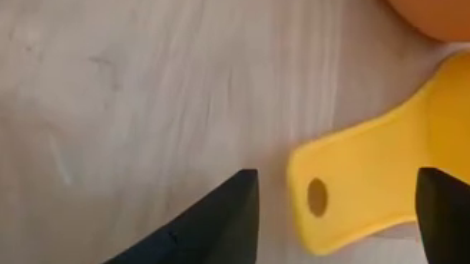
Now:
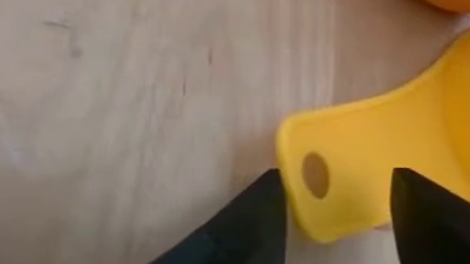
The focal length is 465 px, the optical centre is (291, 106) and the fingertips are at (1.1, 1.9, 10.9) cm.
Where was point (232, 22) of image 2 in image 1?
[249, 53]
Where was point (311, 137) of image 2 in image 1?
[315, 163]
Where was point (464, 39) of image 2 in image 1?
[449, 65]
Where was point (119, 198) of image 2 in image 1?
[153, 215]
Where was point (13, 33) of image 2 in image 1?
[63, 68]
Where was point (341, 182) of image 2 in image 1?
[337, 202]
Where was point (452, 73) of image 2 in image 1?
[436, 99]
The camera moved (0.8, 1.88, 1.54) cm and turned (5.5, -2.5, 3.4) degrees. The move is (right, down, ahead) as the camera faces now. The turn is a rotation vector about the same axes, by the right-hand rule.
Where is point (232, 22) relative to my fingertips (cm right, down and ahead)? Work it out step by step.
Match in image 1: (249, 53)
Lens distortion: small
Corrected for the turn = (249, 53) rotated by (-5.5, 2.5, -3.4) degrees = (268, 100)
Shift in y = 100 - 22 = 78 px
Pixels from centre = 100 - 106 = -6 px
Depth = (focal length * move down - pixels from centre * move ahead) / shift = (465 * 1.88 - (-6) * 1.54) / 78 = (874.2 - (-9.24)) / 78 = 883.44 / 78 = 11.3 cm
Right of the camera = (x - centre x) * depth / focal length = (232 - 291) * 11.3 / 465 = -1.4 cm
Down from the camera = (y - centre y) * depth / focal length = (22 - 106) * 11.3 / 465 = -2.0 cm
Offset = (right, down, depth) - fingertips = (-1.4, -2.0, 11.3) - (1.1, 1.9, 10.9) = (-2.5, -3.9, 0.4) cm
Between the fingers? no
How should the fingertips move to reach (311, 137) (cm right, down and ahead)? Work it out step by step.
Match in image 1: (315, 163)
Lens distortion: small
Corrected for the turn = (315, 163) rotated by (-5.5, 2.5, -3.4) degrees = (341, 207)
Shift in y = 207 - 137 = 70 px
Pixels from centre = 207 - 106 = 101 px
Depth = (focal length * move down - pixels from centre * move ahead) / shift = (465 * 1.88 - 101 * 1.54) / 70 = (874.2 - 155.54) / 70 = 718.66 / 70 = 10.3 cm
Right of the camera = (x - centre x) * depth / focal length = (311 - 291) * 10.3 / 465 = 0.4 cm
Down from the camera = (y - centre y) * depth / focal length = (137 - 106) * 10.3 / 465 = 0.7 cm
Offset = (right, down, depth) - fingertips = (0.4, 0.7, 10.3) - (1.1, 1.9, 10.9) = (-0.7, -1.2, -0.6) cm
Between the fingers? maybe
